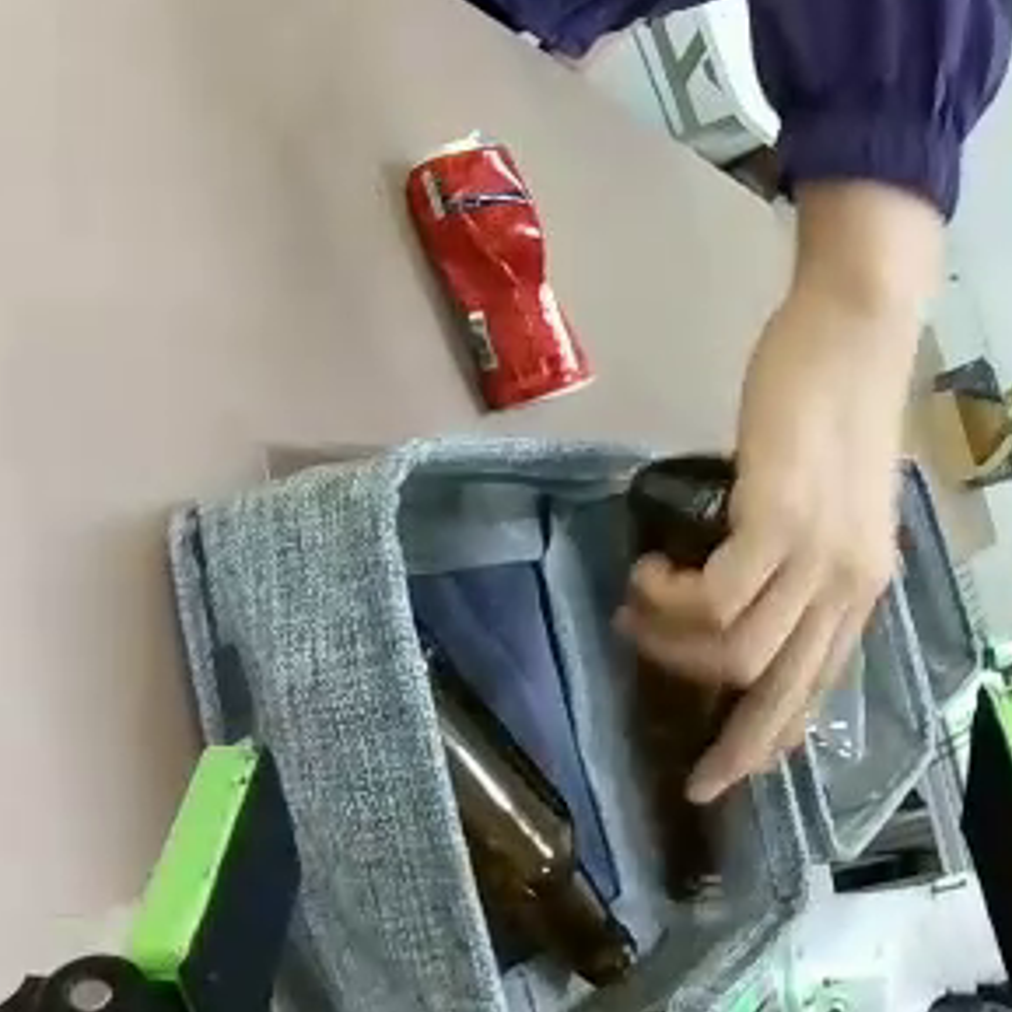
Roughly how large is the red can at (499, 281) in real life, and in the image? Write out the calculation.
Real size ≈ 12.5 cm
Edge pixels: (446, 147), (545, 394)
Size in pixels = sqrt((545 - 446)^2 + (394 - 147)^2) = 266 px
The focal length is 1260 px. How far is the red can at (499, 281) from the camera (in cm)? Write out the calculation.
Depth = focal length * real size / size in pixels = 1260 * 12.5 / 266 = 59.2 cm
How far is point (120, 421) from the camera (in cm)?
38.5
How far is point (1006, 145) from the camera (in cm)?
386.0
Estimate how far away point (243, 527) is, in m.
0.370
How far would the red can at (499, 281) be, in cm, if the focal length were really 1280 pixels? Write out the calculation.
Depth = focal length * real size / size in pixels = 1280 * 12.5 / 266 = 60.2 cm
